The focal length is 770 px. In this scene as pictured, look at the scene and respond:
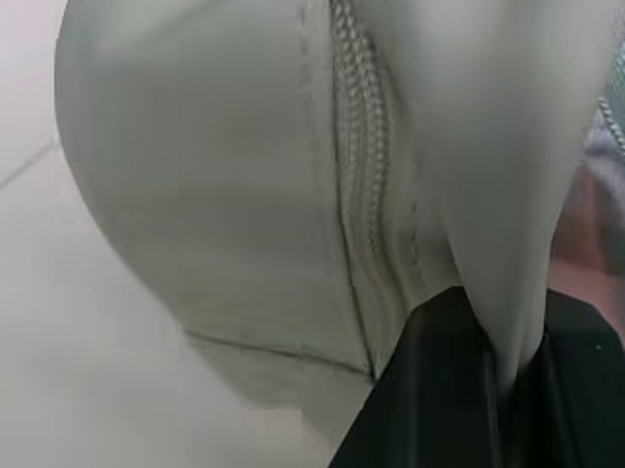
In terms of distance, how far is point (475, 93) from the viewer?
7.0cm

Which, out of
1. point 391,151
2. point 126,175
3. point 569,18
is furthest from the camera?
point 126,175

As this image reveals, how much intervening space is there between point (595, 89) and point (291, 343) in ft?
0.261

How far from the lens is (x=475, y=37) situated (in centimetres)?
7.0

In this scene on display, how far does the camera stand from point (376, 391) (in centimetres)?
7.0

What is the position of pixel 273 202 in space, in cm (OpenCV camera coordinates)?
(-0.5, -0.4, 10.2)

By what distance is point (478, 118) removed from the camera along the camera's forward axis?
0.070 m

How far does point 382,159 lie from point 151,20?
3.3cm

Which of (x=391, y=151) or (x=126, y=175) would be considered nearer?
(x=391, y=151)

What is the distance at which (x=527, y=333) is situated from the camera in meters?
0.073

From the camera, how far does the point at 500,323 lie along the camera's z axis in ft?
0.243

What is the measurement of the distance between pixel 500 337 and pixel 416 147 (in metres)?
0.023

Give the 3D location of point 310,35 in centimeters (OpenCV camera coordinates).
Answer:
(0.0, -2.2, 8.6)

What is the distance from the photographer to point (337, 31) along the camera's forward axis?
3.34 inches

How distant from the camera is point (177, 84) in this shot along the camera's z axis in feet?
0.317

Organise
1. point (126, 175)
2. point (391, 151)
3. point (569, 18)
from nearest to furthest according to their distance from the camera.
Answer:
point (569, 18) → point (391, 151) → point (126, 175)

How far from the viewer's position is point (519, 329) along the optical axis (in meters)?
0.073

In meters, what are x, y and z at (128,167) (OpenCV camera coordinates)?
(-0.025, -0.009, 0.109)

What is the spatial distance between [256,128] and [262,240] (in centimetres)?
1.9

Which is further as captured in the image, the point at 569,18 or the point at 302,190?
the point at 302,190

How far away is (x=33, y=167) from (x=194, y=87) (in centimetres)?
21.2
